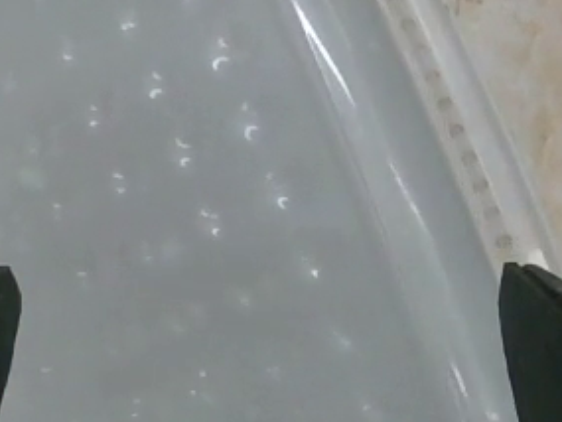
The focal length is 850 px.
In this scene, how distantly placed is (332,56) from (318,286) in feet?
0.178

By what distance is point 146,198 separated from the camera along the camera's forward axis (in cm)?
20.8

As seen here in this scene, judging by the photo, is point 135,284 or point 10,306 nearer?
point 10,306

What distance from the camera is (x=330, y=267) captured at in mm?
199

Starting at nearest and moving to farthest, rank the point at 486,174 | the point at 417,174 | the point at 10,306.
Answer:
the point at 10,306, the point at 417,174, the point at 486,174

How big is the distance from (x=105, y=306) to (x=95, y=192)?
2.8 cm

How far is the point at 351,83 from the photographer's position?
0.658 feet

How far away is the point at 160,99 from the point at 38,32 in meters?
0.038

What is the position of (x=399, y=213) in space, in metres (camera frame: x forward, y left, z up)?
(0.198, -0.027, -0.001)

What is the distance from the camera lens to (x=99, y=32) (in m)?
0.211

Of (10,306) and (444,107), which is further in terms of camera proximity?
(444,107)

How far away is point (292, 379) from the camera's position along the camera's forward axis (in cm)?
20.0

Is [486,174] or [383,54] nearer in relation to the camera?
[383,54]

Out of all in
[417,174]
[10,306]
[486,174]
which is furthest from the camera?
[486,174]

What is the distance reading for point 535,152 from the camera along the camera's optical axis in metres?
0.336

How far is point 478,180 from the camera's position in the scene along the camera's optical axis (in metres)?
0.340

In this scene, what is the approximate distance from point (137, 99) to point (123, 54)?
0.039 ft

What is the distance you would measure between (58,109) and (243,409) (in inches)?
3.43

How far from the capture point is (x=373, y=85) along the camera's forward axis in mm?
202

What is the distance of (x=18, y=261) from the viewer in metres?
0.215

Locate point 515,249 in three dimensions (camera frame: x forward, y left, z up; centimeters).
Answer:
(33.7, -9.1, -1.5)

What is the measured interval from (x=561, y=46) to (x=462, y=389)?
0.617 feet

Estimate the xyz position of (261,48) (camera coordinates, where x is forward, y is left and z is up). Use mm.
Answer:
(202, 5, 39)
